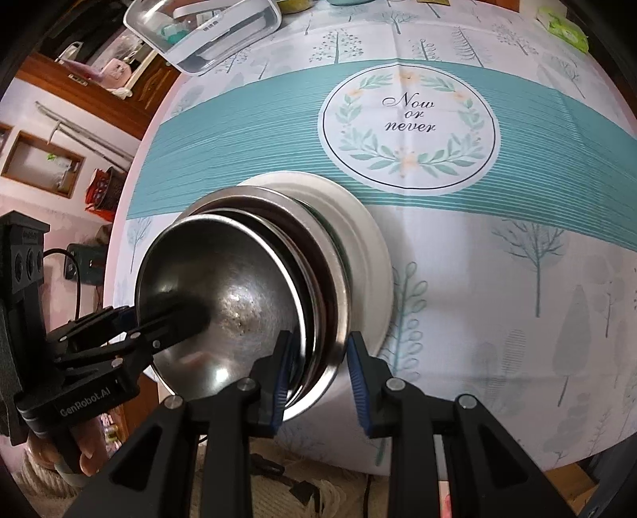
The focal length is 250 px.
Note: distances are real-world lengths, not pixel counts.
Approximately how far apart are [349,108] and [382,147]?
0.230 feet

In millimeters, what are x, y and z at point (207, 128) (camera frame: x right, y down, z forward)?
(-176, -228, 304)

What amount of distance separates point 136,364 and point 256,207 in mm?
109

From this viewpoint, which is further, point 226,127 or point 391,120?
point 226,127

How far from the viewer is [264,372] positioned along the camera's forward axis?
8.4 cm

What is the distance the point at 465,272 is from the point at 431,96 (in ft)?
0.65

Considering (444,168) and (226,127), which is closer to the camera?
(444,168)

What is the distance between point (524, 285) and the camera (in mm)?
153

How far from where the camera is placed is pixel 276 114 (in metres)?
0.26

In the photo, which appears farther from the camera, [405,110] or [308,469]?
[405,110]

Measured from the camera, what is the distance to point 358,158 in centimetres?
21.5

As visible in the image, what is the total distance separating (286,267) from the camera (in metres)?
0.11

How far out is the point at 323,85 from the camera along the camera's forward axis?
0.24 meters

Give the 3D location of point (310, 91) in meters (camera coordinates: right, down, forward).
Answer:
(-0.011, -0.235, 0.248)

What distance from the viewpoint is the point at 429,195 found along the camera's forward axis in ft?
0.62

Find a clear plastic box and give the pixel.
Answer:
[207,31]

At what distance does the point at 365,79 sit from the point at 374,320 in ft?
0.91

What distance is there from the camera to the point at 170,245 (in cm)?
12.6
